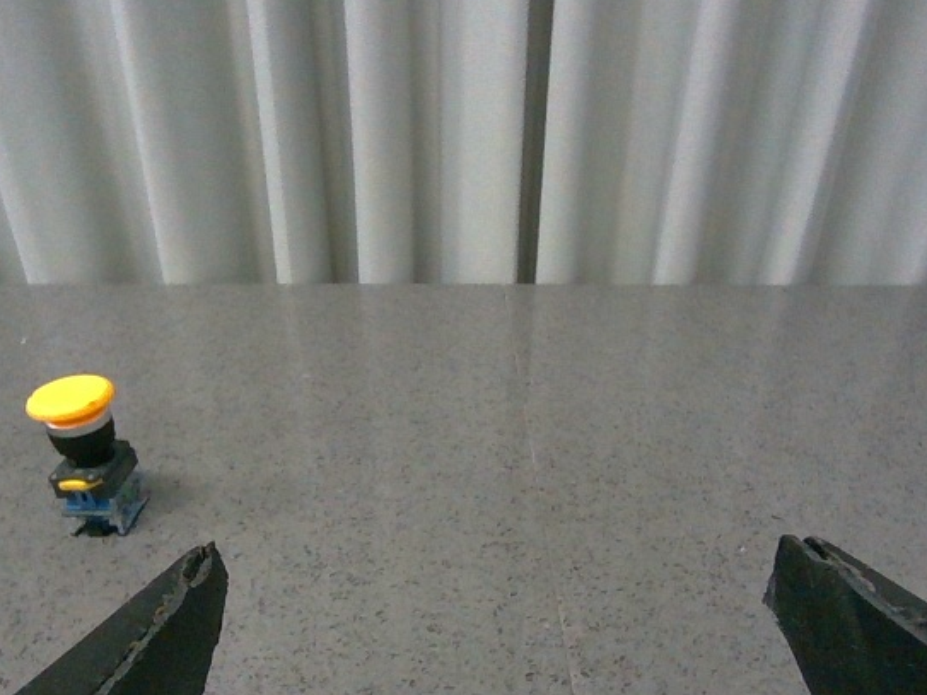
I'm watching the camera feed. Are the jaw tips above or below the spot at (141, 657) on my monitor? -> The jaw tips appear above the spot at (141, 657) in the camera image.
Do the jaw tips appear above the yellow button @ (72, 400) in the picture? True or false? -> False.
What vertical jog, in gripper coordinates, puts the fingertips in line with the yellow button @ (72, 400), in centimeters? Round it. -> Move the gripper 8 cm down.
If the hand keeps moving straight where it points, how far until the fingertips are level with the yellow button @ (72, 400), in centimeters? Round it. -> That'd be 20 cm.
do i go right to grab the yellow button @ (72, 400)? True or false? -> false
